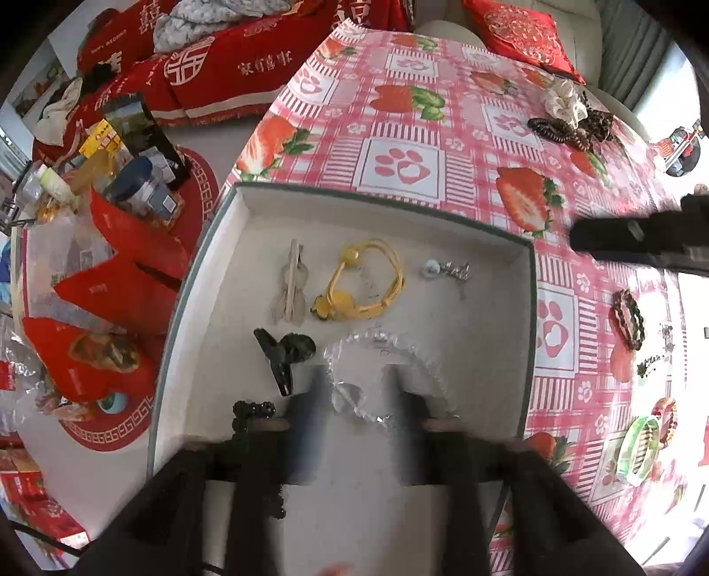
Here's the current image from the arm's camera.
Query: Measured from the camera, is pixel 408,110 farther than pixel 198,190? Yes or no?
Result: No
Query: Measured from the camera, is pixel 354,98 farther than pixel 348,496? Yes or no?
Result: Yes
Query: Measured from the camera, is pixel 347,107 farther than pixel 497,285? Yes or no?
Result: Yes
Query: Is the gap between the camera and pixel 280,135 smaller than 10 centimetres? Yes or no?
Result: No
